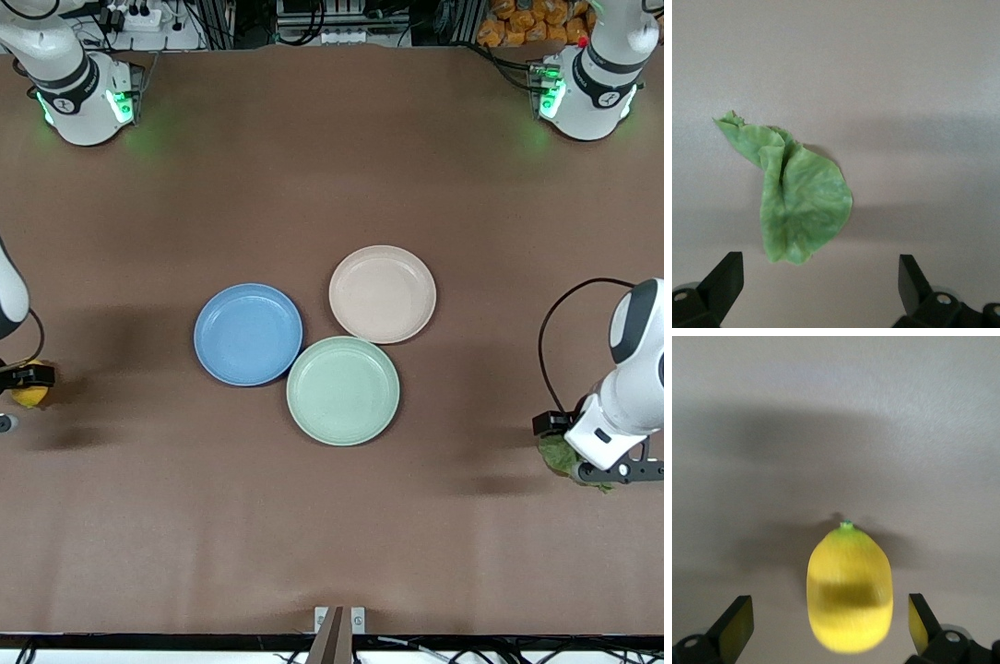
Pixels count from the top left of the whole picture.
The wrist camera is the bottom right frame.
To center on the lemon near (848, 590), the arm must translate right.
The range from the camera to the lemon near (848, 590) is 156 millimeters.
